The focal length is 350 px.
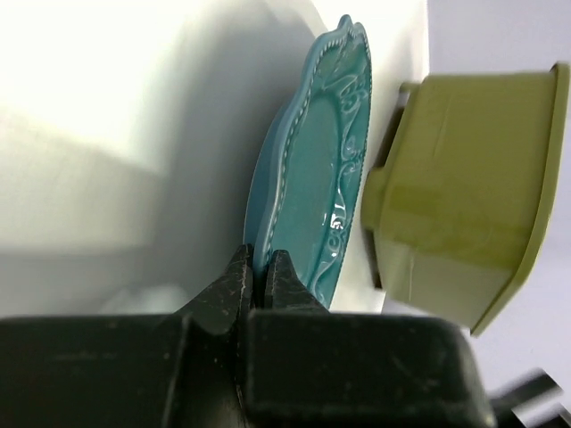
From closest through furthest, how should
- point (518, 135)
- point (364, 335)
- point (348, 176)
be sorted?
point (364, 335)
point (348, 176)
point (518, 135)

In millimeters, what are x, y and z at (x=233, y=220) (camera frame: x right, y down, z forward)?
(-23, 2, 176)

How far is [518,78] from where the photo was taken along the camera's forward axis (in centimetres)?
37.0

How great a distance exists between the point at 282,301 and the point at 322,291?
0.613 feet

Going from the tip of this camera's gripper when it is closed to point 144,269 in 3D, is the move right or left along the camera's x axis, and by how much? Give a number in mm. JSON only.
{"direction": "left", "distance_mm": 45}

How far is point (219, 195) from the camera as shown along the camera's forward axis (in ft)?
0.529

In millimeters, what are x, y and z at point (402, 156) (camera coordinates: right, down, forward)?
(136, -67, 383)

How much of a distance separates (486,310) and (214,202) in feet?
1.342

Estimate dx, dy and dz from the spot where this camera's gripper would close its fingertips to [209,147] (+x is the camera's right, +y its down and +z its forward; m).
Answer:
(-0.024, -0.046, -0.001)

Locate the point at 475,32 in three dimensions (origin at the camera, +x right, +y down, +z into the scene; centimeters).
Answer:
(32.7, -30.8, 57.7)

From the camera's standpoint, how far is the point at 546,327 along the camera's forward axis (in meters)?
0.692

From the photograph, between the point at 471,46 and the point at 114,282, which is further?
the point at 471,46

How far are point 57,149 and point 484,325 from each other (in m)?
0.534

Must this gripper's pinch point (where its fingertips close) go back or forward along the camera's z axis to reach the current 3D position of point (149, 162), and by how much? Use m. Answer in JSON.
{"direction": "back", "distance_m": 0.028}

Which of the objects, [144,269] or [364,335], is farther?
[144,269]

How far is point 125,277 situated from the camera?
0.123 m

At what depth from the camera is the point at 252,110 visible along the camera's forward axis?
0.170 meters

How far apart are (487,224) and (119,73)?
1.082 feet

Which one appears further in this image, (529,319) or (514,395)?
(529,319)

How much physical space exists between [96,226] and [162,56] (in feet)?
0.198

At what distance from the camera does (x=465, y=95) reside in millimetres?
387

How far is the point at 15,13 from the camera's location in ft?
0.259

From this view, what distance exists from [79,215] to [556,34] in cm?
71.1

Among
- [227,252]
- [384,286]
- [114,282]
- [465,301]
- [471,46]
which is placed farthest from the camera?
[471,46]

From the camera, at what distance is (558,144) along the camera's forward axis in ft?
1.047

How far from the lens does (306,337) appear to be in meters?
0.033

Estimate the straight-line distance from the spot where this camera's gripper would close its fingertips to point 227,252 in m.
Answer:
0.035
